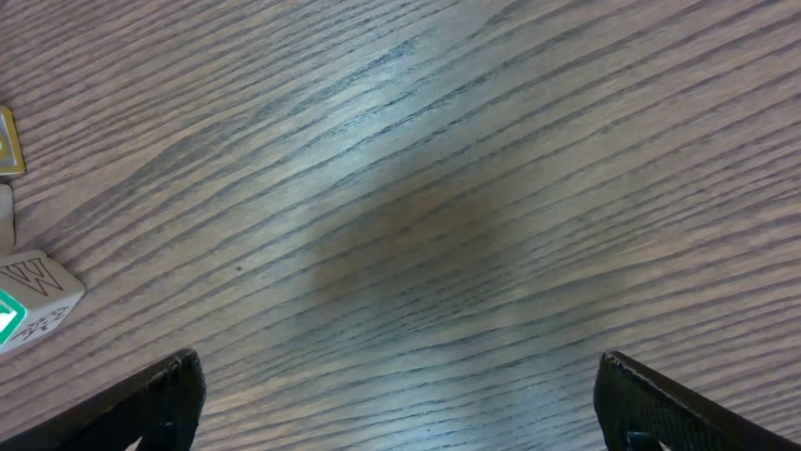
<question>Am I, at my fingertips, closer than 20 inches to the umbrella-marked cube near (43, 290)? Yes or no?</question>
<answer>yes</answer>
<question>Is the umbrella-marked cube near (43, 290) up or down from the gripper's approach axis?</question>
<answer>down</answer>
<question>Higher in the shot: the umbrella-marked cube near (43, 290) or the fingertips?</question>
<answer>the umbrella-marked cube near (43, 290)</answer>
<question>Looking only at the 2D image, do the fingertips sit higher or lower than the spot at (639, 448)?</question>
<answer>higher</answer>
